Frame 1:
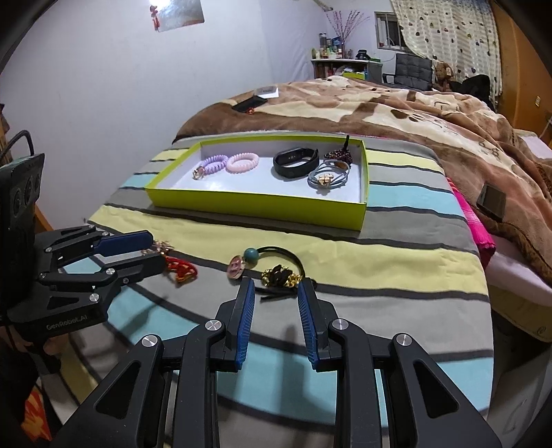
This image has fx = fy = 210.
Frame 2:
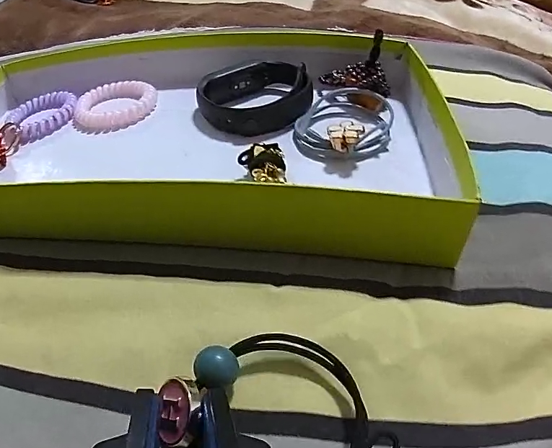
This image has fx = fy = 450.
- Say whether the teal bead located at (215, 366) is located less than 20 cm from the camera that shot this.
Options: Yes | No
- Yes
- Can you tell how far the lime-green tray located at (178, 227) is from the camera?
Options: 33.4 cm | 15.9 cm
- 15.9 cm
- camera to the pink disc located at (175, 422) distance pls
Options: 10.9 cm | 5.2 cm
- 10.9 cm
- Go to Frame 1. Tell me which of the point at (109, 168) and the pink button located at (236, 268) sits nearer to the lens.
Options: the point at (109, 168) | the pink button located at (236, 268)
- the pink button located at (236, 268)
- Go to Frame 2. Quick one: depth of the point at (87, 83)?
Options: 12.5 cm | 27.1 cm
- 27.1 cm
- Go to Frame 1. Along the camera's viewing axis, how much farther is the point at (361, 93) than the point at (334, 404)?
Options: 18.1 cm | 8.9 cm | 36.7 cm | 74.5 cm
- 74.5 cm
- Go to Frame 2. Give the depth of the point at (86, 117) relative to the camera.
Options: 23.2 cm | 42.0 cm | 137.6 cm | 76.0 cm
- 23.2 cm
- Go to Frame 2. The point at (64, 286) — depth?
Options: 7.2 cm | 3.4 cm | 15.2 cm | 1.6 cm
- 15.2 cm
